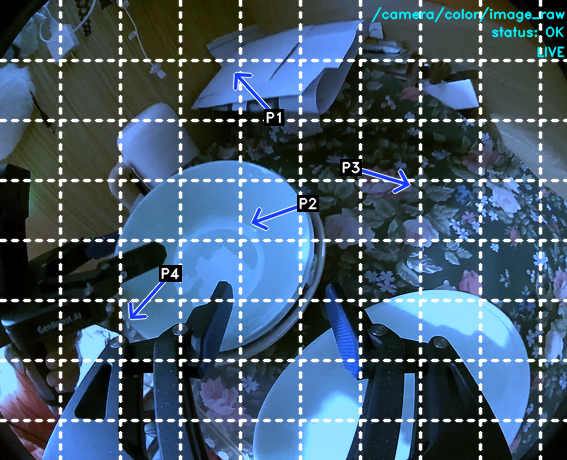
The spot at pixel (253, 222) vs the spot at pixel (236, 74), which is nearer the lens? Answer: the spot at pixel (253, 222)
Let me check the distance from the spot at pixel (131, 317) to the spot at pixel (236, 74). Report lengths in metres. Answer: 0.270m
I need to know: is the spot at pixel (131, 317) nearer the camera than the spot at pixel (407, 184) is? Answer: yes
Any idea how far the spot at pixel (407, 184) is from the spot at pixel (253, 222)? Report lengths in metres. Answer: 0.163m
